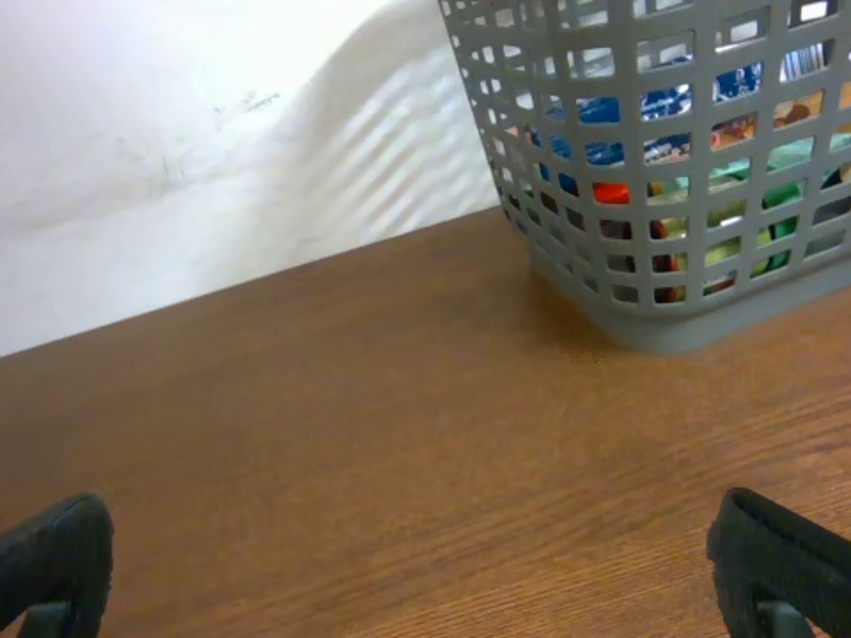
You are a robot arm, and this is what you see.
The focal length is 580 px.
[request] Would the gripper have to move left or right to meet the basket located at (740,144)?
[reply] From what I can see, right.
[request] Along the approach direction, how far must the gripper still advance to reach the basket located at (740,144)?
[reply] Estimated 21.4 centimeters.
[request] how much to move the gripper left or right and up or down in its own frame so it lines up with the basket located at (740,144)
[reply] The gripper should go 14.9 centimeters to the right and 2.7 centimeters up.
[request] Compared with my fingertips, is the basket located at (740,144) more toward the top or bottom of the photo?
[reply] The basket located at (740,144) is nearer the top of the photo than the fingertips.
